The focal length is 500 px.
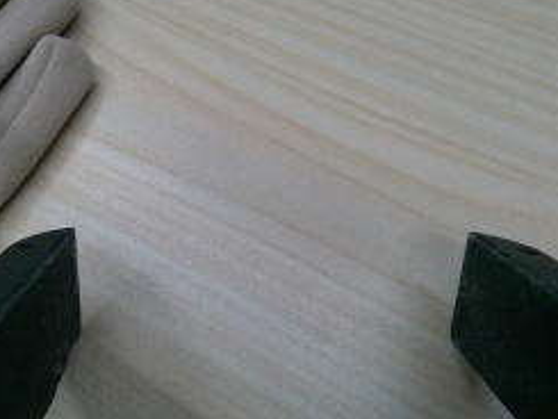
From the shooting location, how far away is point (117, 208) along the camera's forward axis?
116mm

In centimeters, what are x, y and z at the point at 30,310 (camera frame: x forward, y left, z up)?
(6.8, 3.6, -1.5)

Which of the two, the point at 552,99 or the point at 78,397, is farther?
the point at 552,99

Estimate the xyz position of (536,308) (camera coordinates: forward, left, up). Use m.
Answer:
(0.076, -0.037, -0.014)

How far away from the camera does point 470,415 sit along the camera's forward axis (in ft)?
0.337

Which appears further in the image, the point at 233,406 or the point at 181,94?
the point at 181,94

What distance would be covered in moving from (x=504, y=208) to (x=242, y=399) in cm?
7.9

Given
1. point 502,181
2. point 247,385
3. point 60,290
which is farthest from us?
point 502,181

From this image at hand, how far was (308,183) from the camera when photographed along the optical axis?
0.126 m

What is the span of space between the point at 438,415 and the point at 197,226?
2.55 inches

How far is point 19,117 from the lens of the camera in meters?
0.118

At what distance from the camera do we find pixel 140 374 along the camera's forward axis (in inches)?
3.86

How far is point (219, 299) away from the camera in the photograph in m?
0.108

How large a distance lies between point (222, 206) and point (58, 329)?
0.052 m

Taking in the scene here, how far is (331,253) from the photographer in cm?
11.7

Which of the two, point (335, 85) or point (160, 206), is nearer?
point (160, 206)

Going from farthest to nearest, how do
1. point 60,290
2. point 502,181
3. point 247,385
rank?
point 502,181
point 247,385
point 60,290

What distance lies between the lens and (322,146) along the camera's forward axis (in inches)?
5.21

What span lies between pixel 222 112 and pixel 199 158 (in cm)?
1.6

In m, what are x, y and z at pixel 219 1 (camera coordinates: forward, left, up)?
(0.157, 0.019, 0.066)

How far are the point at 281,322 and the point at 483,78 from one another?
95 millimetres

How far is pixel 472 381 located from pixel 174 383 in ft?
0.201

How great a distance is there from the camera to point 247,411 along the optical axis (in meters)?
0.097
